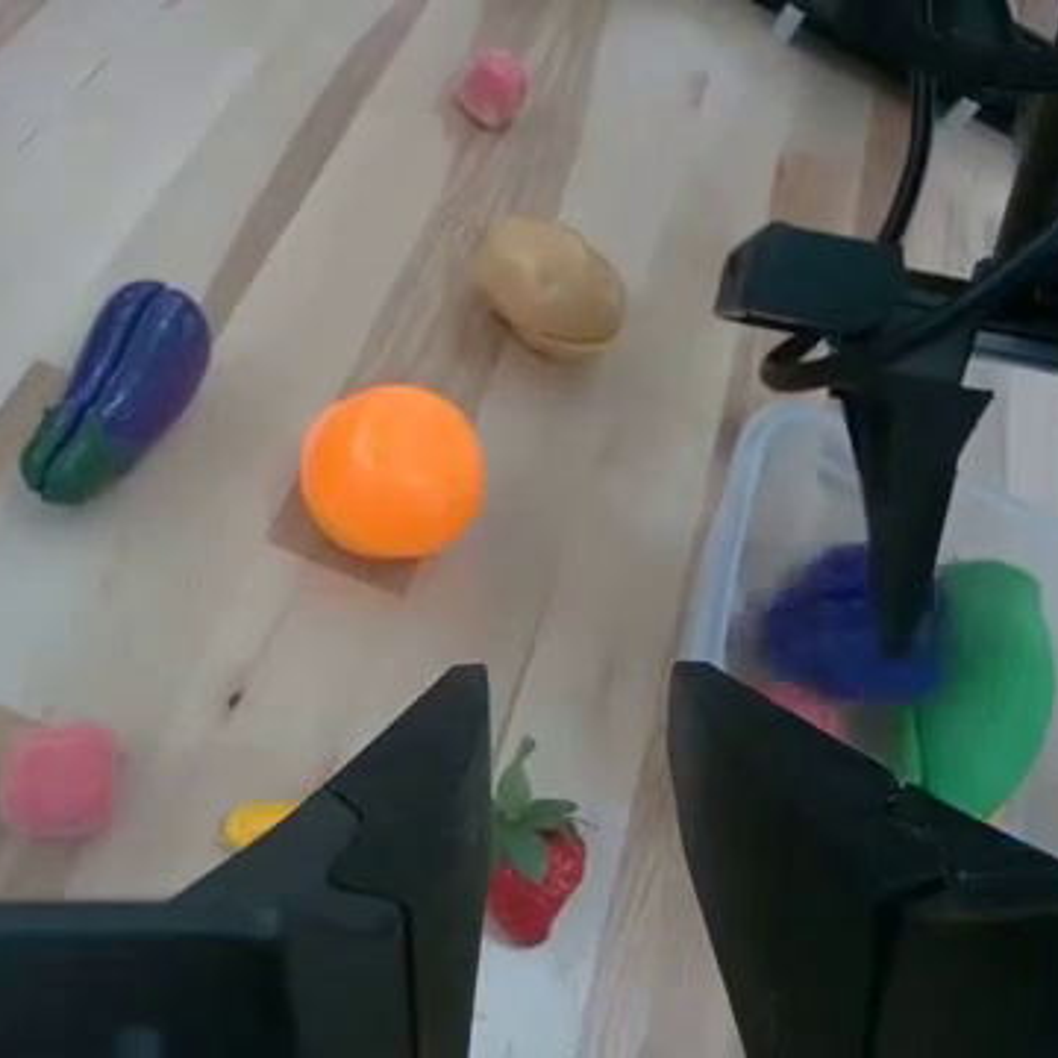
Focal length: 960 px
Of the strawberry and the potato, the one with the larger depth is the potato.
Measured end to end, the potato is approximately 5.8cm.
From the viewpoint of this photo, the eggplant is 26.8cm away.
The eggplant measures 3.0cm across.
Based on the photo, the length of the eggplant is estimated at 7.0cm.
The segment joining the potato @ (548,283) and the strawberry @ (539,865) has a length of 19.3cm.
